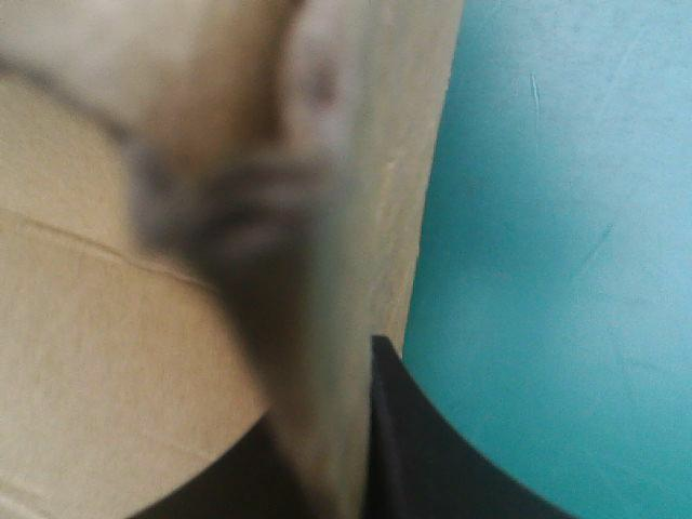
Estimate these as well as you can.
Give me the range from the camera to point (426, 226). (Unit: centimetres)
20.2 centimetres
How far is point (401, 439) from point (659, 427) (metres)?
0.157 metres
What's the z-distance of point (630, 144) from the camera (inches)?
7.0 inches
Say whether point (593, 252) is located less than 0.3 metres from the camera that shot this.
yep
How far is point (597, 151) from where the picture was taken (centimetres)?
18.1 centimetres
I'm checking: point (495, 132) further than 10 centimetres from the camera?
yep
